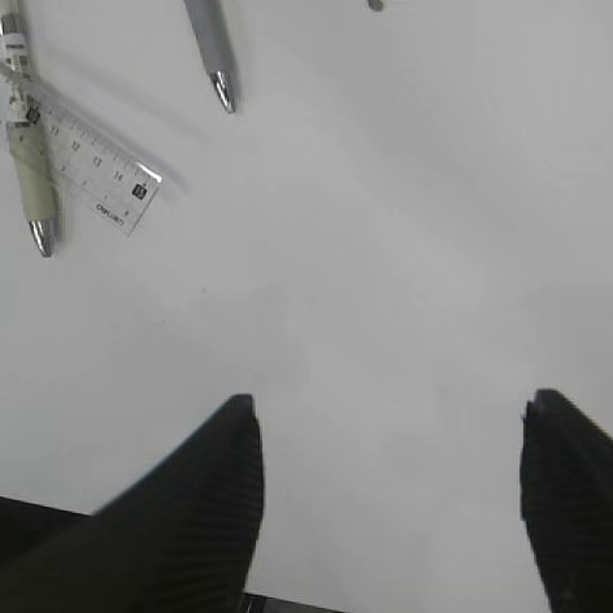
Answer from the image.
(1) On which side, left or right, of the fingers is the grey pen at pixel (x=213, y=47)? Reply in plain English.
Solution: With the gripper as reference, the grey pen at pixel (x=213, y=47) sits to the left.
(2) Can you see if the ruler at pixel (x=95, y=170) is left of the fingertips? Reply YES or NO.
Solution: YES
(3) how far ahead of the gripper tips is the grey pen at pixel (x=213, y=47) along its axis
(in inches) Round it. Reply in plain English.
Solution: In the gripper's forward direction, the gap from the tips to the grey pen at pixel (x=213, y=47) measures 7 in.
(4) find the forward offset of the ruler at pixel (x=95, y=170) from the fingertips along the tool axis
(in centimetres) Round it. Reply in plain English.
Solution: For the fingertips to be even with the ruler at pixel (x=95, y=170), the arm must advance 15 cm.
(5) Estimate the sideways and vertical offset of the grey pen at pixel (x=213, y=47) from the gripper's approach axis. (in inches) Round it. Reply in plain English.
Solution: Aligning the claw with the grey pen at pixel (x=213, y=47) in the gripper frame takes 3 in to the left and 2 in up.
